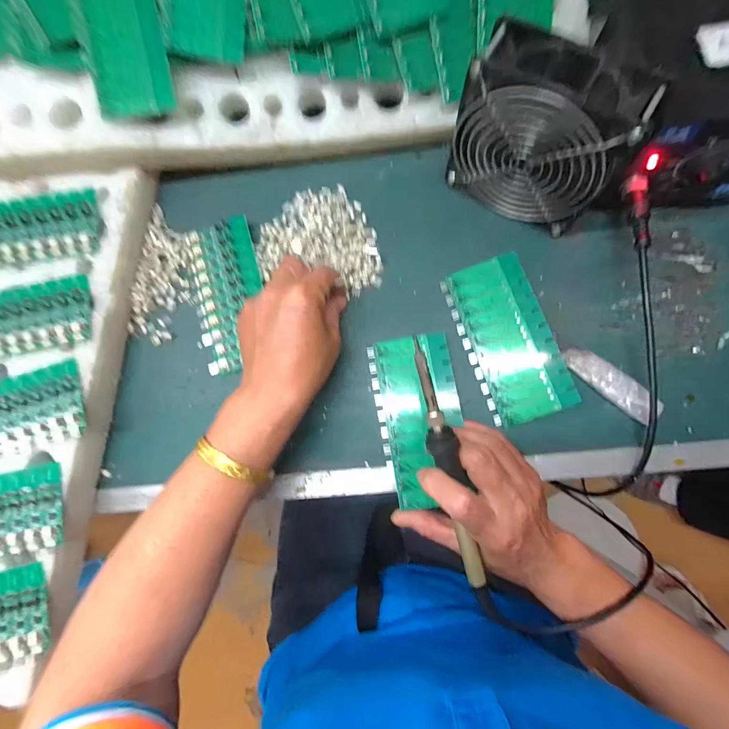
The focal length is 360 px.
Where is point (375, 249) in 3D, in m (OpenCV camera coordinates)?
(0.010, -0.107, 0.328)

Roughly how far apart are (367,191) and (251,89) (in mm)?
132

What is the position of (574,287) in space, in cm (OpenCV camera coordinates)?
(18.8, -6.9, 31.7)

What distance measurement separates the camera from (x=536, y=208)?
298 millimetres

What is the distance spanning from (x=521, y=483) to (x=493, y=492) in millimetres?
24

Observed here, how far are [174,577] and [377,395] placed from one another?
18.6 centimetres

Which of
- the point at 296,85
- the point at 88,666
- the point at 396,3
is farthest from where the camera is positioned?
the point at 296,85

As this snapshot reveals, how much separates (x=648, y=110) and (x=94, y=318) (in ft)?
1.409

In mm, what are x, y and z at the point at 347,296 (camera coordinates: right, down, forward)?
(-15, -62, 326)

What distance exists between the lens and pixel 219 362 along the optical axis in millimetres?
321

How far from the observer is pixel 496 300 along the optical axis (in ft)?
1.005

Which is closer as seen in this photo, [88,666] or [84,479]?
[88,666]

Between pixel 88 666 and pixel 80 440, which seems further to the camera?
pixel 80 440

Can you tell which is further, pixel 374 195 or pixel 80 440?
pixel 374 195

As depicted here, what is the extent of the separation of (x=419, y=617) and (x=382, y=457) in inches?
6.51

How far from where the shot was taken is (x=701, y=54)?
245 millimetres

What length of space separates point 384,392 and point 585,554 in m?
0.200

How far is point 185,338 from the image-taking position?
0.336 metres

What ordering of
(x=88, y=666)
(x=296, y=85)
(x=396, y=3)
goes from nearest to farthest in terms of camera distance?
1. (x=88, y=666)
2. (x=396, y=3)
3. (x=296, y=85)

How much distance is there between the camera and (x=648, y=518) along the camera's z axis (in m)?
1.662

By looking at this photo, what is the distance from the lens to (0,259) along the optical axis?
316 millimetres

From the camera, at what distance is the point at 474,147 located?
0.280 metres

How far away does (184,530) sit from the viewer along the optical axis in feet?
0.716
